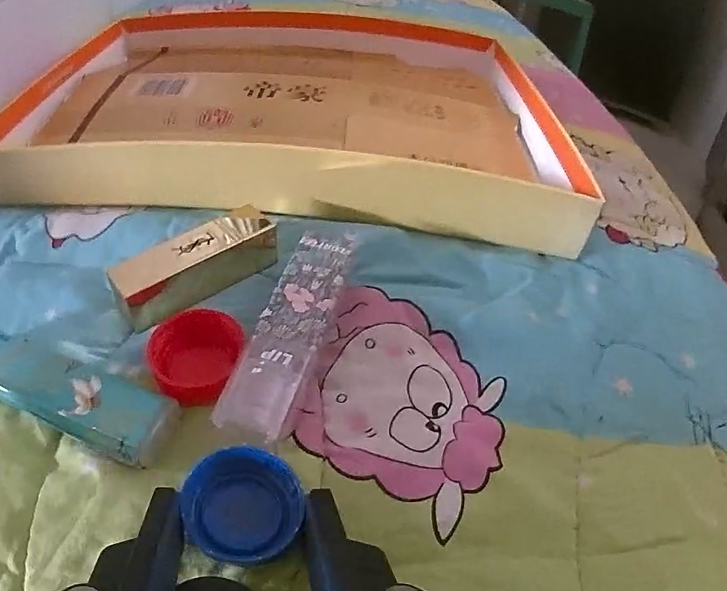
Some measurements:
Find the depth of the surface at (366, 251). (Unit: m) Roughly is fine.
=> Around 0.19 m.
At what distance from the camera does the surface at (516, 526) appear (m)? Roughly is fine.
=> It's about 0.13 m away.
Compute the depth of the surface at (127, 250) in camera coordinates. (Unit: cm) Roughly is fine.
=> Roughly 18 cm from the viewpoint.
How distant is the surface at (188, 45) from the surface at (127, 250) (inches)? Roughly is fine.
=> Roughly 10 in in a straight line.
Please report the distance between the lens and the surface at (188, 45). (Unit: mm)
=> The depth is 354 mm.
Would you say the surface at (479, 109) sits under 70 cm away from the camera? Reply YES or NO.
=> YES
